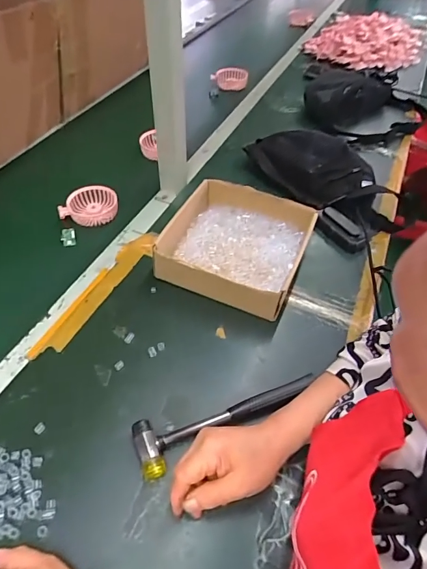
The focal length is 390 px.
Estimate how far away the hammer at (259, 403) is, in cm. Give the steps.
Opposite edges: (131, 429), (313, 380)
True size across the line of sight ~ 23.0 cm
Apparent size = sqrt((313 - 131)**2 + (429 - 380)**2) = 188 px
Distance = focal length * true size / apparent size = 390 * 23.0 / 188 = 47.7 cm
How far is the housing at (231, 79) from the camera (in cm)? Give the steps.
Opposite edges: (210, 78), (248, 78)
True size across the line of sight ~ 11.0 cm
Apparent size = 248 - 210 = 38 px
Distance = focal length * true size / apparent size = 390 * 11.0 / 38 = 112.9 cm
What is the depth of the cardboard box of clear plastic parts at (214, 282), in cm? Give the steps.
Opposite edges: (171, 219), (298, 268)
True size across the line of sight ~ 22.3 cm
Apparent size = sqrt((298 - 171)**2 + (268 - 219)**2) = 136 px
Distance = focal length * true size / apparent size = 390 * 22.3 / 136 = 63.9 cm
